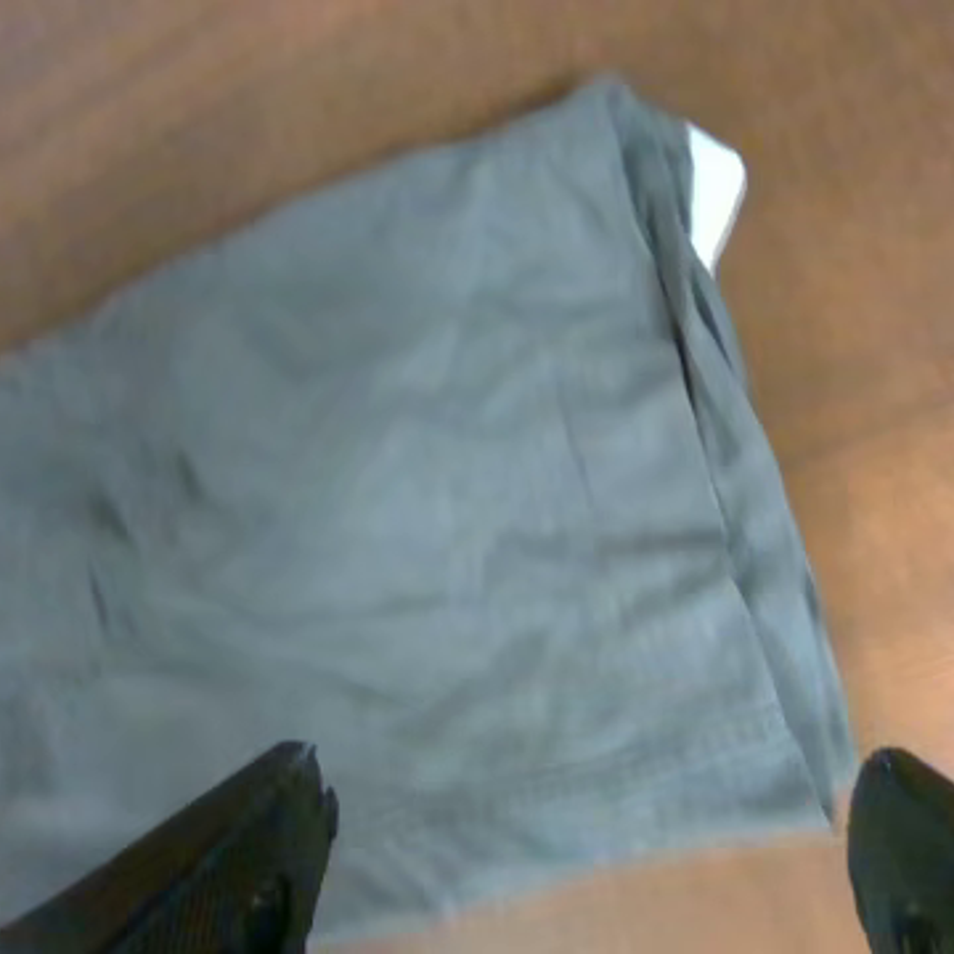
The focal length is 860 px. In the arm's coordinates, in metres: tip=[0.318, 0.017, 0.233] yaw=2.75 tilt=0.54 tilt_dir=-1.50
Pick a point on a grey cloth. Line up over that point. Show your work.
Grey cloth: at (356, 504)
Going straight down, the gripper lands at: (750, 603)
Gap right in the picture ~ -0.158 m
Gap up in the picture ~ 0.034 m
Picture right, in the arm's axes = (cos(yaw), sin(yaw)) = (cos(2.75), sin(2.75)) = (-0.924, 0.382)
Picture up, in the arm's axes = (-sin(yaw), cos(yaw)) = (-0.382, -0.924)
Move = gap right * picture right + gap up * picture up = -0.158 * (-0.924, 0.382) + 0.034 * (-0.382, -0.924) = (0.133, -0.092) m
Target = tip + move = (0.318, 0.017) + (0.133, -0.092) = (0.451, -0.075) m
Length of the move = sqrt(0.133**2 + (-0.092)**2) = 0.162 m
Already lined up (within 0.02 m)? 0.162 >= 0.02, so no
